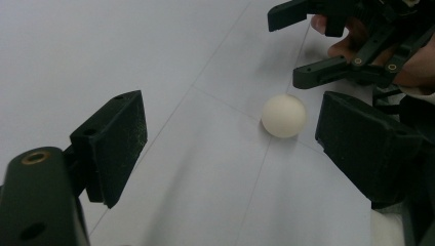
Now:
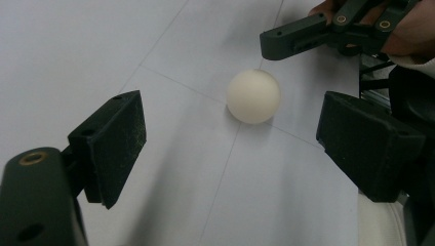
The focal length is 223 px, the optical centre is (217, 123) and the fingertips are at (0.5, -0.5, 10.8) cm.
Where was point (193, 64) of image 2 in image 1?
[233, 86]
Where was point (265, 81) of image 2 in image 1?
[294, 104]
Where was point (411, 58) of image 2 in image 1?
[419, 90]
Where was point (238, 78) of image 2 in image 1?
[272, 100]
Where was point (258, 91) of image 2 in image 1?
[288, 111]
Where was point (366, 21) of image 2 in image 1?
[378, 62]
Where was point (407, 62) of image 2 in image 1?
[415, 92]
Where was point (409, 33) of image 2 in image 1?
[416, 70]
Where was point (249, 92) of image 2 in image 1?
[282, 112]
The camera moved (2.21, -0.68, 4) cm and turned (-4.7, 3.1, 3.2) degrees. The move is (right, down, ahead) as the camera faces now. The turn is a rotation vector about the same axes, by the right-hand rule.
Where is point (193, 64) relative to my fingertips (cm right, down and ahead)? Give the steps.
Same point in image 1: (233, 86)
Lens distortion: small
Without the rotation = (233, 86) rotated by (4.7, -3.1, -3.2) degrees = (218, 66)
Shift in x = 218 − 193 = 25 px
Pixels from centre = 218 − 217 = 1 px
Depth = (focal length × move right − pixels from centre × move ahead) / shift = (223 × 2.21 − 1 × 4) / 25 = (492.83 − 4) / 25 = 488.83 / 25 = 19.6 cm
Right of the camera = (x − centre x) × depth / focal length = (193 − 217) × 19.6 / 223 = -2.1 cm
Down from the camera = (y − centre y) × depth / focal length = (64 − 123) × 19.6 / 223 = -5.2 cm
Offset = (right, down, depth) − fingertips = (-2.1, -5.2, 19.6) − (0.5, -0.5, 10.8) = (-2.6, -4.7, 8.8) cm
If I closed now, would that point be between the fingertips? no
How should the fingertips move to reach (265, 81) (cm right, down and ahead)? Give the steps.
Same point in image 1: (294, 104)
Lens distortion: small
Without the rotation = (294, 104) rotated by (4.7, -3.1, -3.2) degrees = (280, 82)
Shift in x = 280 − 265 = 15 px
Pixels from centre = 280 − 217 = 63 px
Depth = (focal length × move right − pixels from centre × move ahead) / shift = (223 × 2.21 − 63 × 4) / 15 = (492.83 − 252) / 15 = 240.83 / 15 = 16.1 cm
Right of the camera = (x − centre x) × depth / focal length = (265 − 217) × 16.1 / 223 = 3.5 cm
Down from the camera = (y − centre y) × depth / focal length = (81 − 123) × 16.1 / 223 = -3.0 cm
Offset = (right, down, depth) − fingertips = (3.5, -3.0, 16.1) − (0.5, -0.5, 10.8) = (3.0, -2.5, 5.3) cm
If I closed now, would that point be between the fingertips? no
